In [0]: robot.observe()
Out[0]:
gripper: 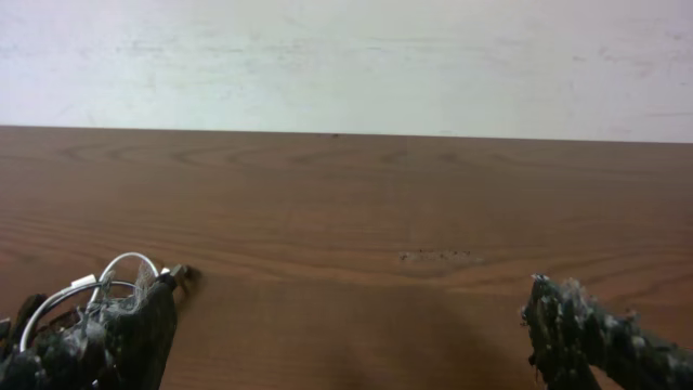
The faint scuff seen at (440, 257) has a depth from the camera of 35.1 cm.
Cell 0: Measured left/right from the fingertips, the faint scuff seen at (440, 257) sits 9.5 cm to the right.
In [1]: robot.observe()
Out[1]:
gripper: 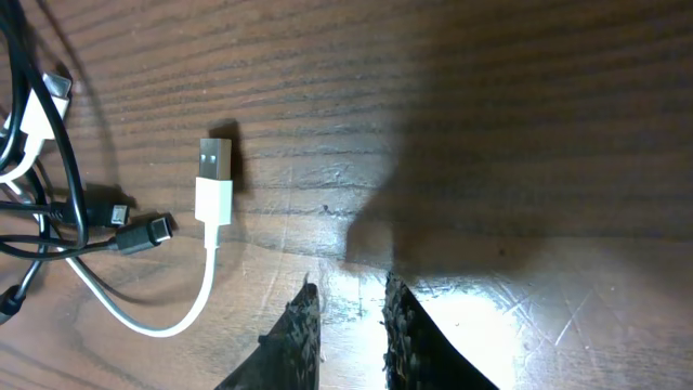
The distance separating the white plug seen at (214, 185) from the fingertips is 5.6 cm.
